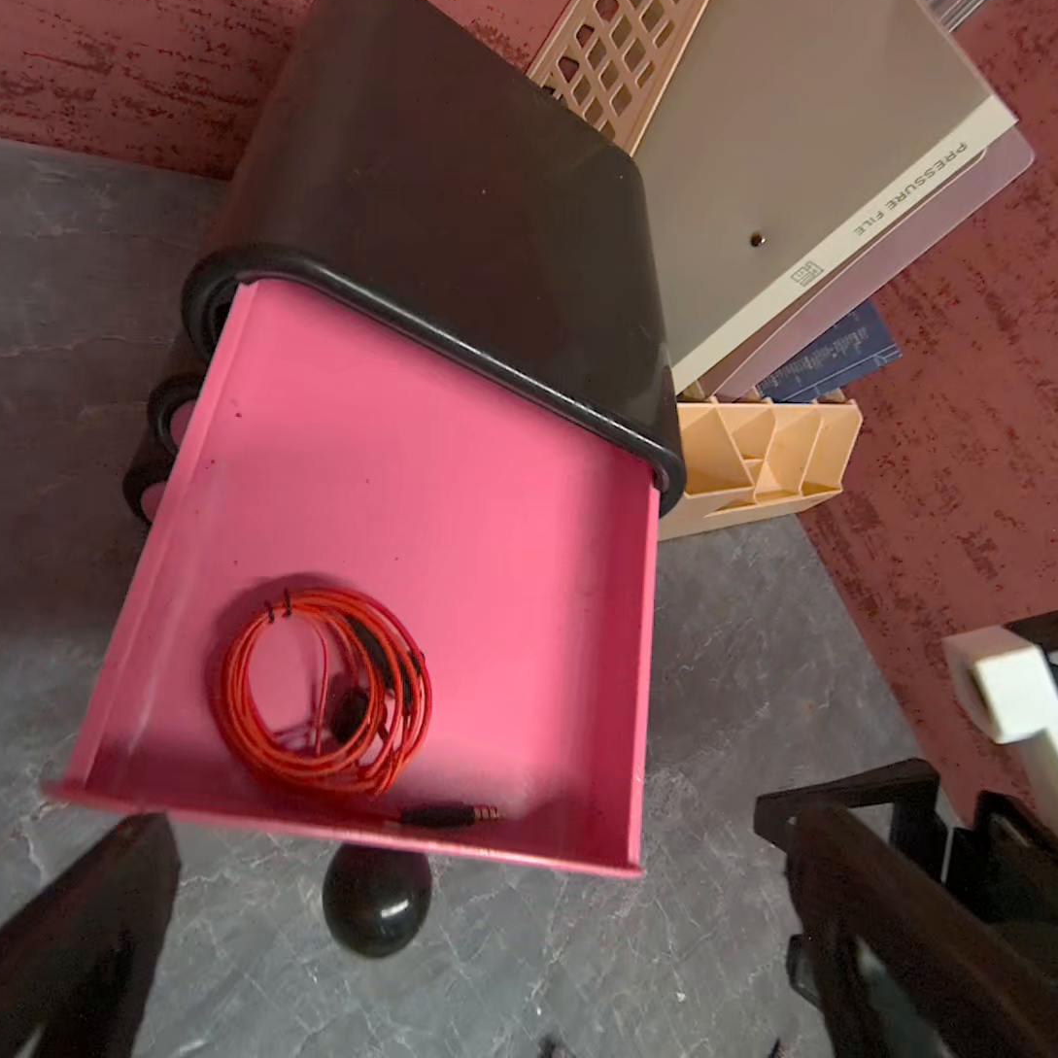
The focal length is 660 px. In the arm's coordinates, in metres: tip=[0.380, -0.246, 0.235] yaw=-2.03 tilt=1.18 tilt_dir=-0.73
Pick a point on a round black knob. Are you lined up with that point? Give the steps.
Round black knob: pixel (375, 902)
Going straight down, the gripper lands at: (162, 927)
Gap right in the picture ≈ 0.028 m
Gap up in the picture ≈ 0.000 m
Picture right, in the arm's axes = (cos(yaw), sin(yaw)) = (cos(-2.03), sin(-2.03)) = (-0.443, -0.896)
Picture up, in the arm's axes = (-sin(yaw), cos(yaw)) = (0.896, -0.443)
Move = gap right × picture right + gap up × picture up = 0.028 × (-0.443, -0.896) + 0.000 × (0.896, -0.443) = (-0.012, -0.025) m
Goal = tip + move = (0.380, -0.246) + (-0.012, -0.025) = (0.368, -0.271) m
Distance to move = √((-0.012)² + (-0.025)²) = 0.028 m
Lined up (within 0.02 m)? 0.028 ≥ 0.02, so no
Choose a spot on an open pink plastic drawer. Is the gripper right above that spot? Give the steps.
Open pink plastic drawer: pixel (445, 459)
Going straight down, the gripper lands at: (162, 927)
Gap right in the picture ≈ 0.039 m
Gap up in the picture ≈ 0.138 m
Picture right, in the arm's axes = (cos(yaw), sin(yaw)) = (cos(-2.03), sin(-2.03)) = (-0.443, -0.896)
Picture up, in the arm's axes = (-sin(yaw), cos(yaw)) = (0.896, -0.443)
Move = gap right × picture right + gap up × picture up = 0.039 × (-0.443, -0.896) + 0.138 × (0.896, -0.443) = (0.106, -0.096) m
Goal = tip + move = (0.380, -0.246) + (0.106, -0.096) = (0.486, -0.342) m
Distance to move = √(0.106² + (-0.096)²) = 0.143 m
Lined up (within 0.02 m)? 0.143 ≥ 0.02, so no
